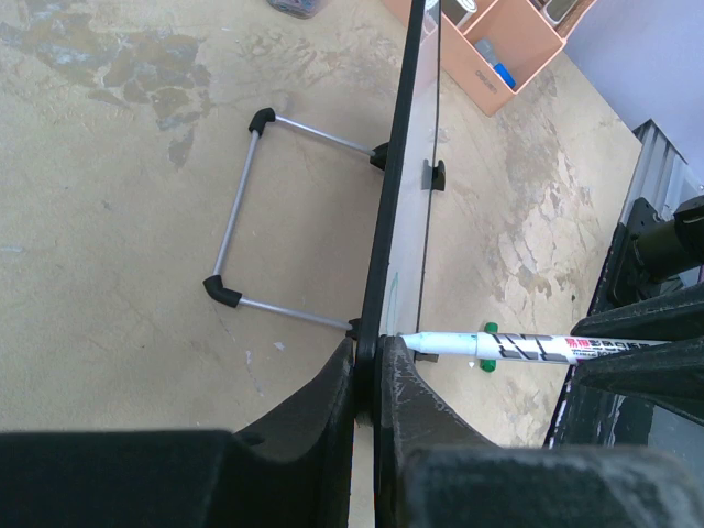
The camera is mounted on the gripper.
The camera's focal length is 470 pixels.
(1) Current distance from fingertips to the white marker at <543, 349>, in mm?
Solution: 63 millimeters
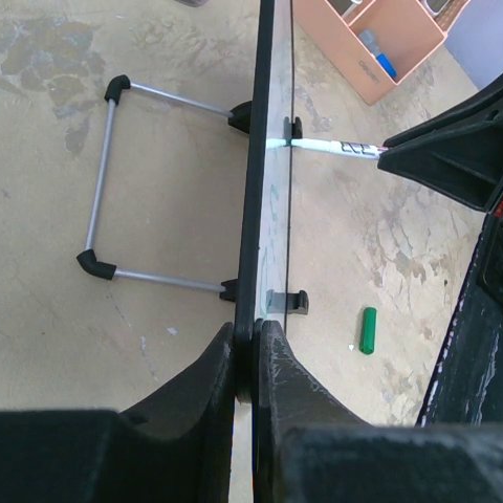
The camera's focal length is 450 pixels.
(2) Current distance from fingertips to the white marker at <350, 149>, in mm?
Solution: 215 millimeters
